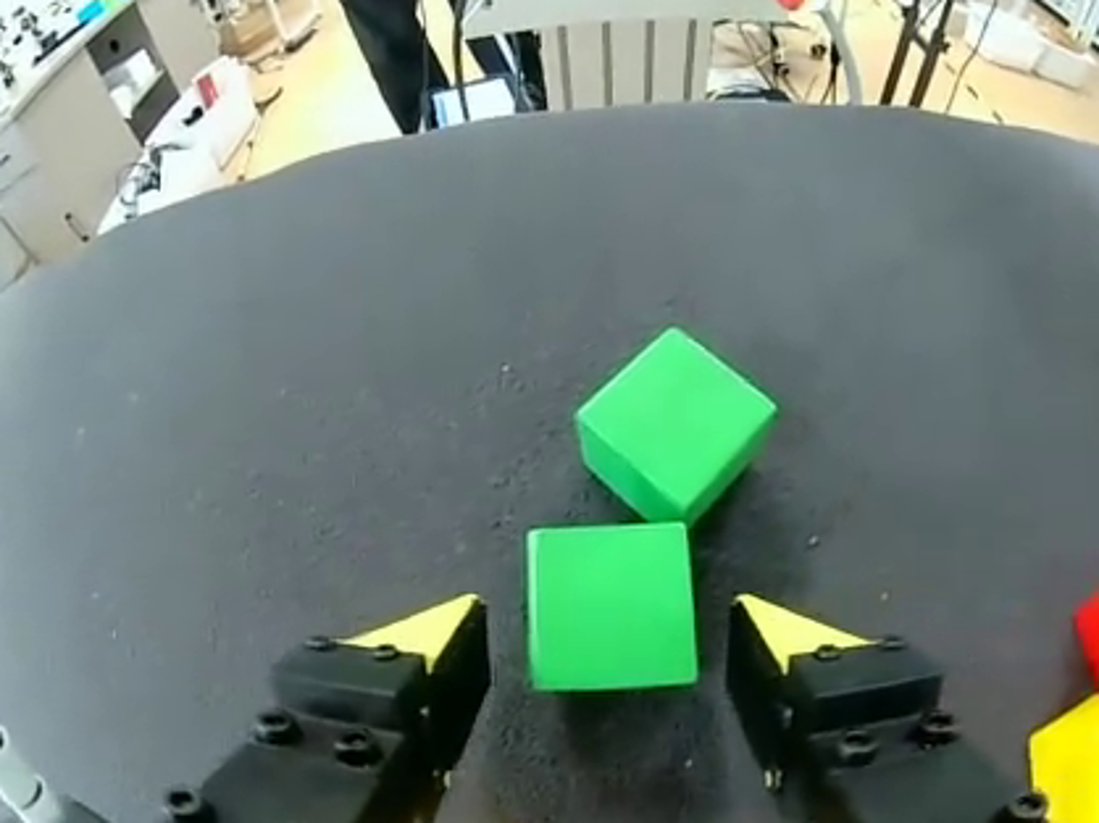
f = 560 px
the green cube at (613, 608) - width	29 millimetres
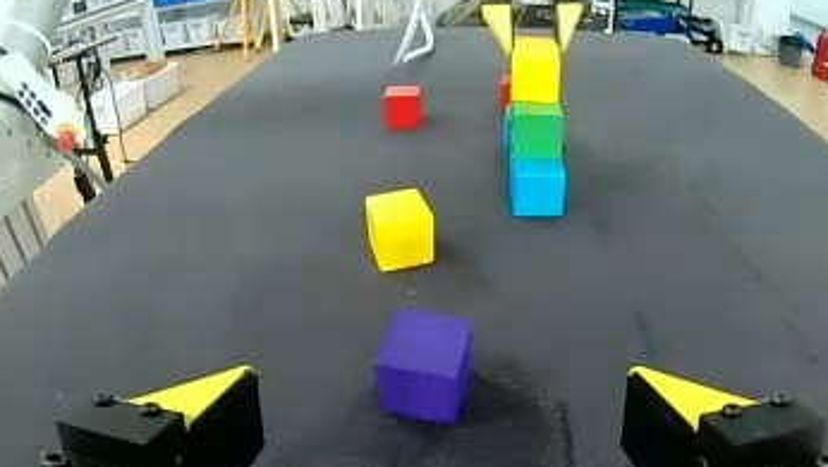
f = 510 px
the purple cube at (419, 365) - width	32 millimetres
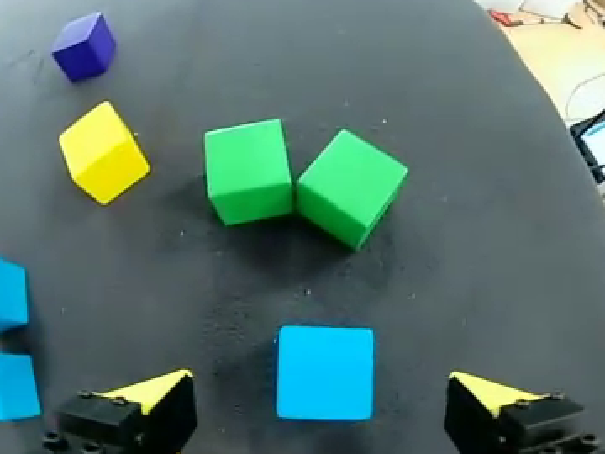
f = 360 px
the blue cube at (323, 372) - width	31 millimetres
